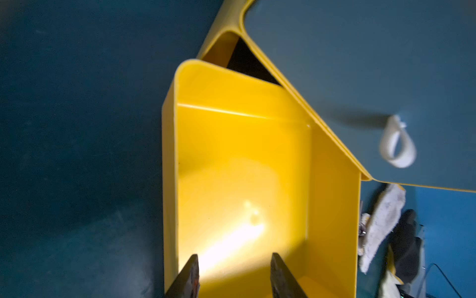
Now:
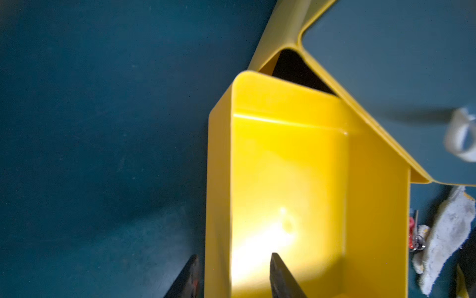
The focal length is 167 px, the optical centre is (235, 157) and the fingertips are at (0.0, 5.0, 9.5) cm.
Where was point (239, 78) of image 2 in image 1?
[182, 67]
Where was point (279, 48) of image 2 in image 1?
[221, 30]
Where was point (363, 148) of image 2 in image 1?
[322, 142]
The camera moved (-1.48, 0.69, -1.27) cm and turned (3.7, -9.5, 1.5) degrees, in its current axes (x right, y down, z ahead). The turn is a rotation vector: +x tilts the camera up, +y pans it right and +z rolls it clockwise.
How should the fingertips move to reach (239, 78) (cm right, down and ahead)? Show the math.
Match in image 1: (182, 67)
Lens distortion: small
Corrected for the turn = (182, 67) rotated by (-3.7, 9.5, -1.5) degrees = (210, 84)
Parallax in x = 210 - 239 = -29 px
Pixels from centre = 210 - 235 = -25 px
Depth = (focal length · move right - pixels from centre · move ahead) / parallax = (167 · (-1.48) - (-25) · (-1.27)) / (-29) = (-247.16 - 31.75) / (-29) = -278.91 / (-29) = 9.6 cm
Right of the camera ≈ 0.2 cm
Down from the camera ≈ -4.3 cm
Offset = (right, down, depth) - fingertips = (0.2, -4.3, 9.6) - (0.0, 5.0, 9.5) = (0.2, -9.3, 0.1) cm
Would closing now pinch that exact spot? no
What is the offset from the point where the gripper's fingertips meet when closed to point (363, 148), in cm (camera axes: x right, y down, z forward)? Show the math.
Match in image 1: (322, 142)
Lens distortion: small
Corrected for the turn = (322, 142) rotated by (-3.7, 9.5, -1.5) degrees = (360, 149)
Parallax in x = 360 - 363 = -3 px, too small to triangulate
Depth ≈ 19.6 cm
Right of the camera = (x - centre x) · depth / focal length = (363 - 235) · 19.6 / 167 = 15.0 cm
Down from the camera = (y - centre y) · depth / focal length = (148 - 157) · 19.6 / 167 = -1.1 cm
Offset = (right, down, depth) - fingertips = (15.0, -1.1, 19.6) - (0.0, 5.0, 9.5) = (15.0, -6.1, 10.1) cm
Would closing now pinch that exact spot? no
